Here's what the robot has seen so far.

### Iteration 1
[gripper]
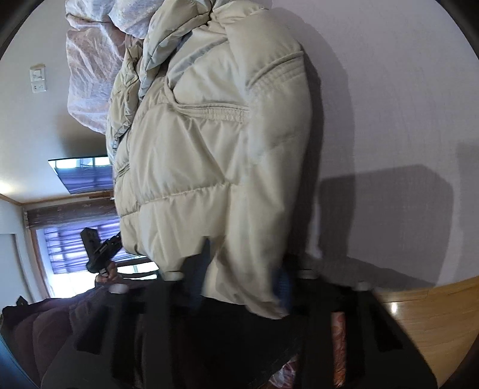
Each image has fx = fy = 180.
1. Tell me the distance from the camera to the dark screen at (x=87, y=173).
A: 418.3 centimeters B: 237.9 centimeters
B

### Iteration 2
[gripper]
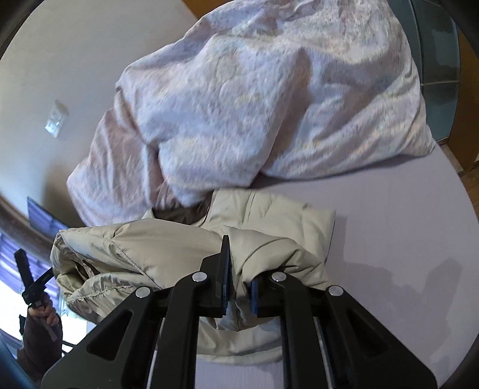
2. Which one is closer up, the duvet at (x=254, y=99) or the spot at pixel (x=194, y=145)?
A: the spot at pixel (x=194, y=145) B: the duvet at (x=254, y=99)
B
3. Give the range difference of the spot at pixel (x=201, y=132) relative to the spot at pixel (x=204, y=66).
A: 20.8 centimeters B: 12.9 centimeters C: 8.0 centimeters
C

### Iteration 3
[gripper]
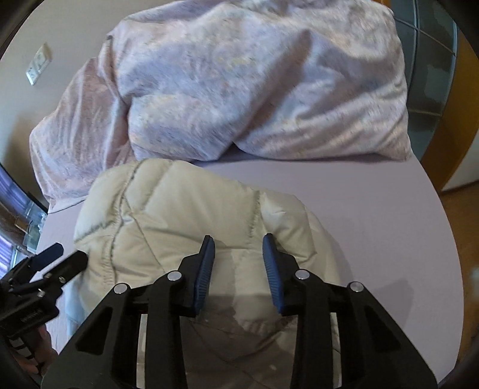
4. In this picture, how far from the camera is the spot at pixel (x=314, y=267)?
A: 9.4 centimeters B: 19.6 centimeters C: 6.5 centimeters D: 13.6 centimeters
A
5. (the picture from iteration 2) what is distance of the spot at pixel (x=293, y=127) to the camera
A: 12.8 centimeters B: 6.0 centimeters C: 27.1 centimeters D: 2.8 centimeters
C

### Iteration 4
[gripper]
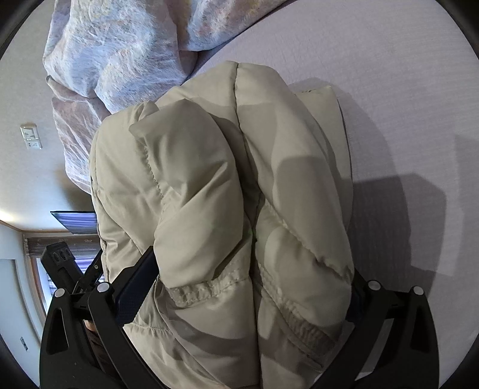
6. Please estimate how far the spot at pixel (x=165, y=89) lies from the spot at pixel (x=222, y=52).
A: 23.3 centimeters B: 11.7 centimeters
B
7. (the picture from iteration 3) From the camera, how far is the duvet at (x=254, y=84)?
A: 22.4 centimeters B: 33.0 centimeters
A
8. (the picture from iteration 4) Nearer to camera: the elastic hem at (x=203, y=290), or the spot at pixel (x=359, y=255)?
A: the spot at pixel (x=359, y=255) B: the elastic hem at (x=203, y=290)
B
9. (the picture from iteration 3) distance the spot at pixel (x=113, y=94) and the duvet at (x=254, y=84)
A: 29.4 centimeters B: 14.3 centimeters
A
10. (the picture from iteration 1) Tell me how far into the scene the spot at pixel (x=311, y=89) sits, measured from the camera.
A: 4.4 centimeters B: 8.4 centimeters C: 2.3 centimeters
B
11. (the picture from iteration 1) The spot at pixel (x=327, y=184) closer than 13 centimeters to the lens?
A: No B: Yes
B
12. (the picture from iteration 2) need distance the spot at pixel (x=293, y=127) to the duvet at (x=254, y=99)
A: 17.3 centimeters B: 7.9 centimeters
B
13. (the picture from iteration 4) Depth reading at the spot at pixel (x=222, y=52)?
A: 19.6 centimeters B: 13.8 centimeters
A
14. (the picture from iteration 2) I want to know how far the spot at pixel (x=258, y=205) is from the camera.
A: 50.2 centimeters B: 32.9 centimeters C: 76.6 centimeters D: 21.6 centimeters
B
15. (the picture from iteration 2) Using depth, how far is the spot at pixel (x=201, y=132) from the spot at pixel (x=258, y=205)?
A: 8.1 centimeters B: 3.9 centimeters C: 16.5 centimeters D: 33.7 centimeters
C
